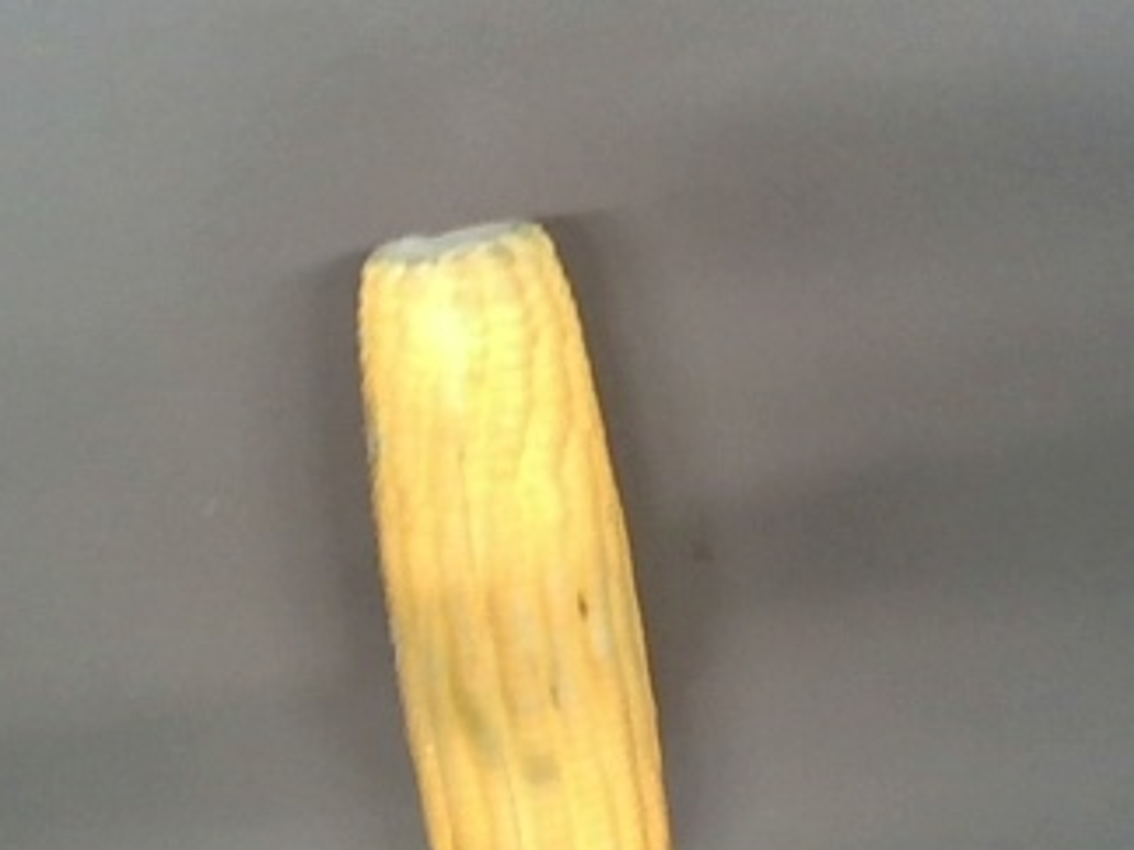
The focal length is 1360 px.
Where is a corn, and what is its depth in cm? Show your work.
Position in the image: (512, 645)
Opposite edges: (391, 623), (636, 582)
Size in pixels = √((636 − 391)² + (623 − 582)²) = 248 px
Physical size ≈ 4.8 cm
Depth = focal length × physical size / size in pixels = 1360 × 4.8 / 248 = 26.3 cm
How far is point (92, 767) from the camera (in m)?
0.30
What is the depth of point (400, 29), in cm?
25.9
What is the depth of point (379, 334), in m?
0.24
